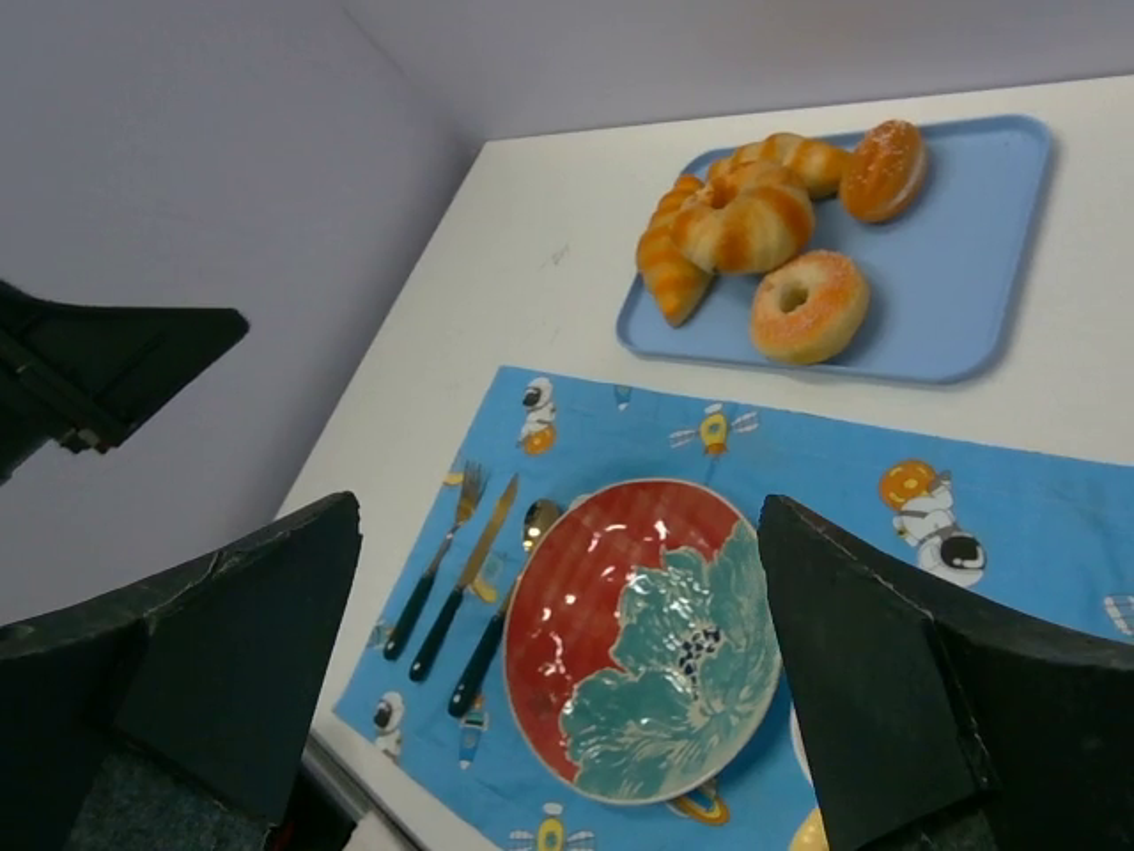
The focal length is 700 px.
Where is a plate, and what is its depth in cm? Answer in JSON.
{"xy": [644, 651], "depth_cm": 47.9}
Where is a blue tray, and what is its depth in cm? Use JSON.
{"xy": [943, 266], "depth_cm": 48.7}
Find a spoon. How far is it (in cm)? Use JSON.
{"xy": [544, 513], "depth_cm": 58.3}
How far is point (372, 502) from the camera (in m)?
0.73
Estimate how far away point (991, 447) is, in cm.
42.0
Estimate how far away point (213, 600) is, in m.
0.09
